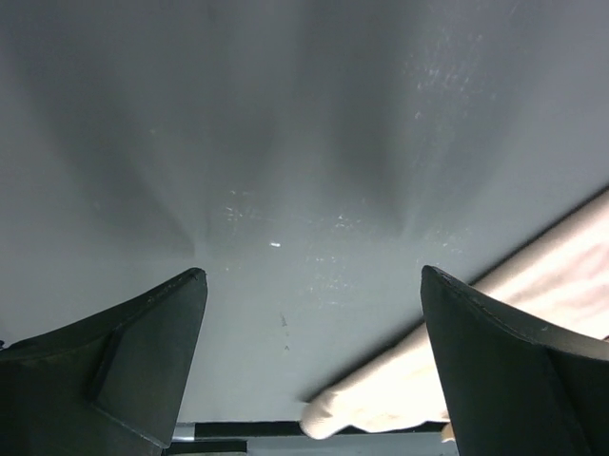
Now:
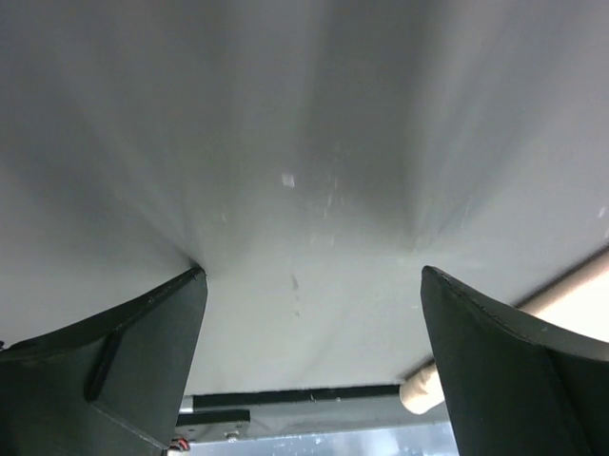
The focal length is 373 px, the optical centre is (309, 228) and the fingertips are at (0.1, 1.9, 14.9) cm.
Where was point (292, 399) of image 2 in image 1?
[288, 431]
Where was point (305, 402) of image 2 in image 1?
[301, 434]
